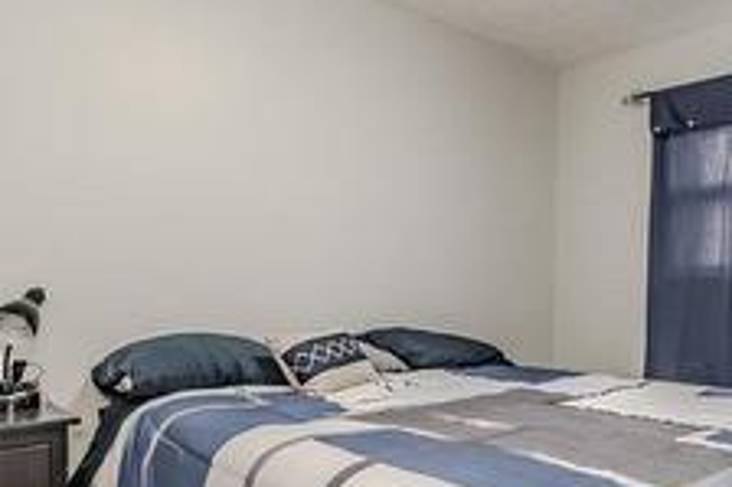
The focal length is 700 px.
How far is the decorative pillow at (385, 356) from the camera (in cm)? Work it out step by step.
Edge pixels: (360, 341), (402, 372)
Physical size ≈ 22.2 cm
Size in pixels = √((402 − 360)² + (372 − 341)²) = 52 px
Distance from the camera = focal length × physical size ÷ size in pixels = 700 × 22.2 ÷ 52 = 298.8 cm
